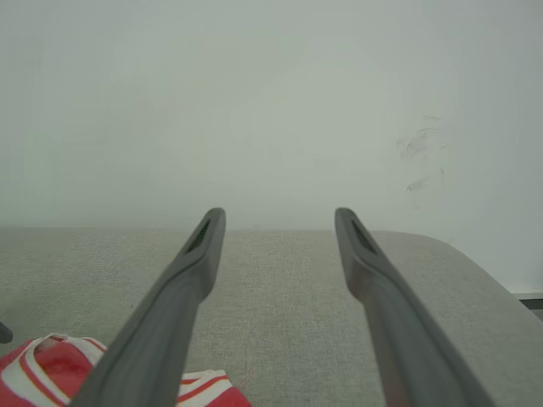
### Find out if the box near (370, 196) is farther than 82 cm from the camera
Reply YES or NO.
no box visible

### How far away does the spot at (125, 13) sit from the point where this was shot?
46.4 cm

